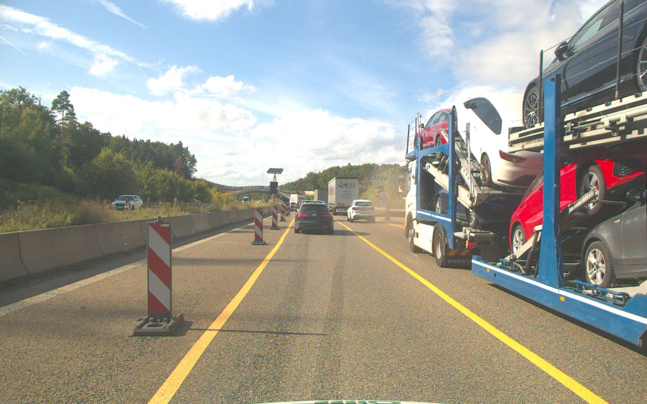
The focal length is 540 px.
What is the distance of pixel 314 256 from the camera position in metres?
14.9

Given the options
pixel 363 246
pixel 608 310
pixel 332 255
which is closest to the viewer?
pixel 608 310

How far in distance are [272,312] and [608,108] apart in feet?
15.7

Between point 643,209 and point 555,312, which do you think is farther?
point 555,312

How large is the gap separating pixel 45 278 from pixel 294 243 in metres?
10.2

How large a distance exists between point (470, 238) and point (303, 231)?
1503 cm

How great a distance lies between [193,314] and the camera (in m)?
6.73

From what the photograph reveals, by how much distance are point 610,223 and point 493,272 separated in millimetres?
2581

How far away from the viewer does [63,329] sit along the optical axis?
20.3 feet

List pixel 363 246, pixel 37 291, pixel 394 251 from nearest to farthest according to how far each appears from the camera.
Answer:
pixel 37 291, pixel 394 251, pixel 363 246

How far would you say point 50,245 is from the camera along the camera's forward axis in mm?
11137

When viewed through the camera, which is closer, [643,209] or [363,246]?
[643,209]

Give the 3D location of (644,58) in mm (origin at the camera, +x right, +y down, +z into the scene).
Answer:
(3150, -1334, 5426)

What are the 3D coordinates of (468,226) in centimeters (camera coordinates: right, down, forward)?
(308, 57, 1202)

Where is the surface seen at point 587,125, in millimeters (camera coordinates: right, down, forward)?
(3035, -818, 6376)

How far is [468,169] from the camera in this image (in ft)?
38.7

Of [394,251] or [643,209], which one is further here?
[394,251]

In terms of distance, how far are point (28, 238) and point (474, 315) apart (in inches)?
323

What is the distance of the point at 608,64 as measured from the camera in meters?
6.45

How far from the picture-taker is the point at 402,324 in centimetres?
689

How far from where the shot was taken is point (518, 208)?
1097 centimetres

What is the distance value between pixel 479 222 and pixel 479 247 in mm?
775

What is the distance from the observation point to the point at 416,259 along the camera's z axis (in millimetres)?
14885
